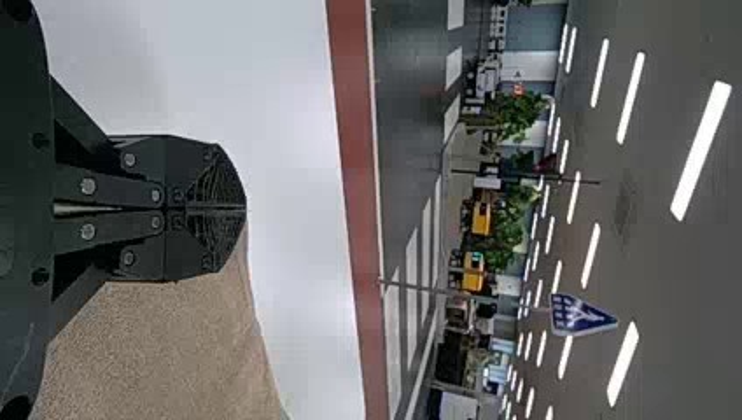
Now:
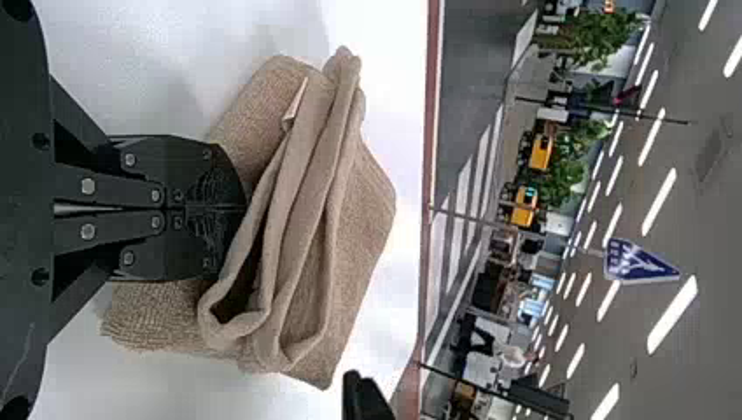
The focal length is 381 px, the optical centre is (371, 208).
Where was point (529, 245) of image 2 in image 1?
[484, 310]
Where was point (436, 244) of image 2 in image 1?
[391, 318]
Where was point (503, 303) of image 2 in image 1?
[466, 373]
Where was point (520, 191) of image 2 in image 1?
[467, 257]
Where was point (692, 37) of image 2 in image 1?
[588, 112]
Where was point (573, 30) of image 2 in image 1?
[492, 110]
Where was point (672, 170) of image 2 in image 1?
[596, 226]
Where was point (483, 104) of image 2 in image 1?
[422, 177]
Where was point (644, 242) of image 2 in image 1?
[587, 296]
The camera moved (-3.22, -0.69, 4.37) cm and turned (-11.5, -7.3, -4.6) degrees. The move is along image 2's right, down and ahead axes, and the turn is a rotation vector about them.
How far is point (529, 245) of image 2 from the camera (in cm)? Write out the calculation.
Match in image 1: (484, 310)
Lens distortion: small
With the camera's turn undone = (484, 310) rotated by (11.5, 7.3, 4.6) degrees = (528, 245)
Shift in x = 528 − 529 = -1 px, too small to triangulate
Depth ≈ 1080.5 cm
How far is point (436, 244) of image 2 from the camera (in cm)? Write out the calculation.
Match in image 1: (391, 318)
Lens distortion: small
With the camera's turn undone = (391, 318) rotated by (11.5, 7.3, 4.6) degrees = (433, 243)
Shift in x = 433 − 436 = -3 px, too small to triangulate
Depth ≈ 433.1 cm
